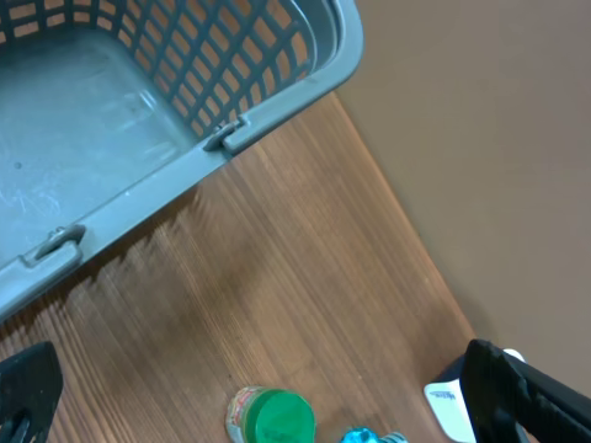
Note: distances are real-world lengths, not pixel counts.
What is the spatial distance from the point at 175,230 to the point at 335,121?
0.33 metres

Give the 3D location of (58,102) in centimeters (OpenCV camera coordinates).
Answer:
(-25.9, -13.0, 41.4)

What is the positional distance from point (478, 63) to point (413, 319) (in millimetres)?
363

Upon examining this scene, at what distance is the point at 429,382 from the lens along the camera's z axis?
1.956 feet

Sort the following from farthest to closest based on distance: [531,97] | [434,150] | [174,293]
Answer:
[434,150] > [531,97] > [174,293]

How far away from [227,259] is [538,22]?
44.2cm

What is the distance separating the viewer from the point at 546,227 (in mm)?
540

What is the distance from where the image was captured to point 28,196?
1.226ft

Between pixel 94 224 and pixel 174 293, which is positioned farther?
pixel 174 293

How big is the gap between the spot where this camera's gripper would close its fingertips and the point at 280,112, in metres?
0.17

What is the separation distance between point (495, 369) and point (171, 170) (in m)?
0.17

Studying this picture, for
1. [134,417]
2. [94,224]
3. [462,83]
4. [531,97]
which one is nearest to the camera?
[94,224]

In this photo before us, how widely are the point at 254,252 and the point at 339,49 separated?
0.982ft

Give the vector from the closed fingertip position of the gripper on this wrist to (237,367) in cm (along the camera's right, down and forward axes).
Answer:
(-6.0, 13.6, 36.5)

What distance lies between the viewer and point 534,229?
0.55 meters

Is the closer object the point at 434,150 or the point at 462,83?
the point at 462,83

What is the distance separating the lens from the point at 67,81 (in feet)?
1.40

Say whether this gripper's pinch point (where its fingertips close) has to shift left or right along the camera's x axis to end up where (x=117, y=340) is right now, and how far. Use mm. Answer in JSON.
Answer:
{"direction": "left", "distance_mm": 179}

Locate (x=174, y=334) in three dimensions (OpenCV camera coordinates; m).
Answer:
(-0.136, 0.126, 0.436)

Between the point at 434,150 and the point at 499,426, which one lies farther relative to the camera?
the point at 434,150

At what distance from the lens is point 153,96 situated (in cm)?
47.2

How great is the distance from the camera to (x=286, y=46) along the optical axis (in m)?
0.33

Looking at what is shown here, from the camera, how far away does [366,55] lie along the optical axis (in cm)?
62.3

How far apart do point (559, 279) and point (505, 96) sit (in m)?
0.25

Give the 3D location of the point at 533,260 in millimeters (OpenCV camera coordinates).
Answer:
(323, 53, 569)

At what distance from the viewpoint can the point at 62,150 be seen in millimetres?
402

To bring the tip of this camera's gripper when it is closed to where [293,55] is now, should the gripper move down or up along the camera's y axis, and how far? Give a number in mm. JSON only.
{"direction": "up", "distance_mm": 169}
